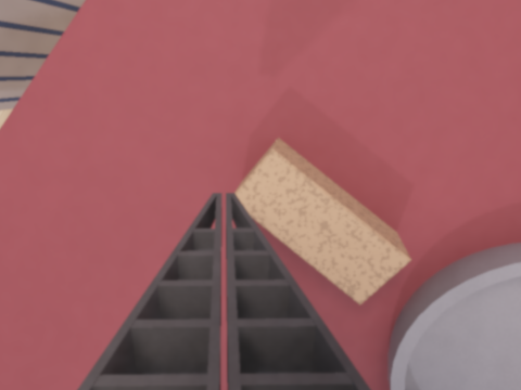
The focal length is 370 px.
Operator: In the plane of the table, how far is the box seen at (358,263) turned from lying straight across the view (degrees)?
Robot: 39
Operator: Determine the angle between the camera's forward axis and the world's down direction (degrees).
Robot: 20
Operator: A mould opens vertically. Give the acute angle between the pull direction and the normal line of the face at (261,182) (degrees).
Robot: 0
